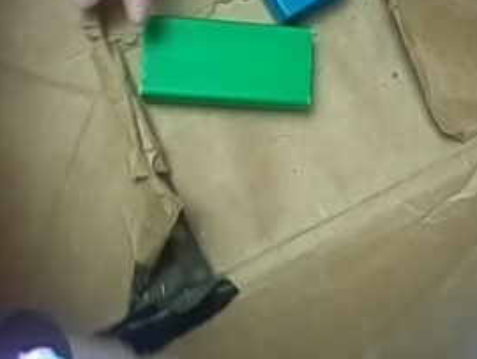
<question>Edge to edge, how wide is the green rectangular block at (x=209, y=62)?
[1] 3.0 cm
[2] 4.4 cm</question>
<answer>1</answer>
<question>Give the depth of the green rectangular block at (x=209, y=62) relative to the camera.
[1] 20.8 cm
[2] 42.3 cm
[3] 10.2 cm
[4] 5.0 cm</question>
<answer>1</answer>
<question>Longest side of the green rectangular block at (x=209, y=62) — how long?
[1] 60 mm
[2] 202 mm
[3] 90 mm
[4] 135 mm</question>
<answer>1</answer>
